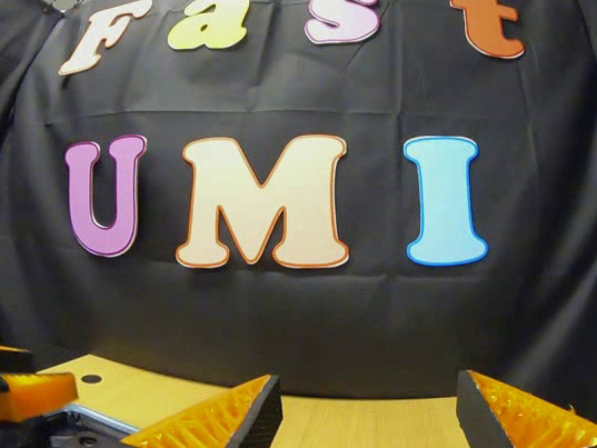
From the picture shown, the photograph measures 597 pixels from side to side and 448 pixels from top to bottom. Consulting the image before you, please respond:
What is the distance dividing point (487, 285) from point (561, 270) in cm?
21.0

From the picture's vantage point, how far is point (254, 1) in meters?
0.823

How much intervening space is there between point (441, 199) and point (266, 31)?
2.157 ft

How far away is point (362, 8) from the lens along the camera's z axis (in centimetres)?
78.5

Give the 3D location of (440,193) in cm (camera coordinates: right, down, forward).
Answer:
(30.0, -7.3, 70.8)

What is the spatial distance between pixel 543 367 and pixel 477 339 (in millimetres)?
227

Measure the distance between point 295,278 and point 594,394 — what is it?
868mm

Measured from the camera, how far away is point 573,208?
26.44 inches

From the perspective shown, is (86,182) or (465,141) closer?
(465,141)

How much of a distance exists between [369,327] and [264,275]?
25.3 centimetres

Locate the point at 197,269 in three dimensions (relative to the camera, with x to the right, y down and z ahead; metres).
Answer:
(-0.226, 0.112, 0.759)

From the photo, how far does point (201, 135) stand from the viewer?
0.789 metres

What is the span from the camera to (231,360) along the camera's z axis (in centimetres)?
75.6

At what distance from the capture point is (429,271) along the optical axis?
693 millimetres

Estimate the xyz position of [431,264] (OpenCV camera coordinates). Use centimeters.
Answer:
(27.4, 9.6, 69.4)

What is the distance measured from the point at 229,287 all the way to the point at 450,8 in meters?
0.999

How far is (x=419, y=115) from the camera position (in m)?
0.743

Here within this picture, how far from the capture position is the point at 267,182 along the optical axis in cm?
76.0

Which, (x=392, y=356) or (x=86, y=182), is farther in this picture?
(x=86, y=182)

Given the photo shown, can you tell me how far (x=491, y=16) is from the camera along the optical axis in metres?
0.731

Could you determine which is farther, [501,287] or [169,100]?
[169,100]
